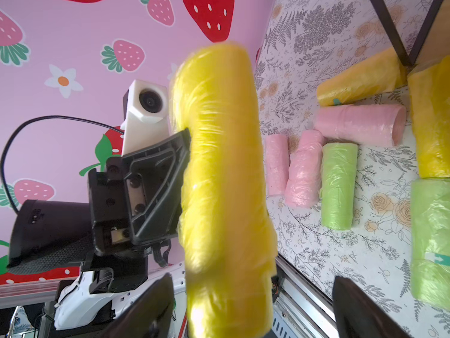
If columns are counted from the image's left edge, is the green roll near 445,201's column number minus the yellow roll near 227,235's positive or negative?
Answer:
positive
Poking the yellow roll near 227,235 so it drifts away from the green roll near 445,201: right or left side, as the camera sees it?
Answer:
right
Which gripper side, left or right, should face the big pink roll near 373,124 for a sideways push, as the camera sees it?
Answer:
right
